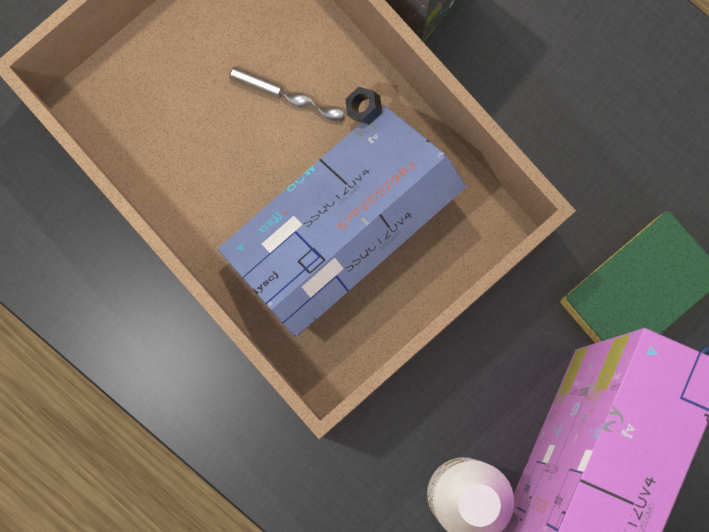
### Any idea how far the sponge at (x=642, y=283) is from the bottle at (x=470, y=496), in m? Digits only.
0.26

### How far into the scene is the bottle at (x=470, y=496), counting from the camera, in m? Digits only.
1.09

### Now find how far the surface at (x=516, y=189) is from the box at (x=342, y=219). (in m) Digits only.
0.15

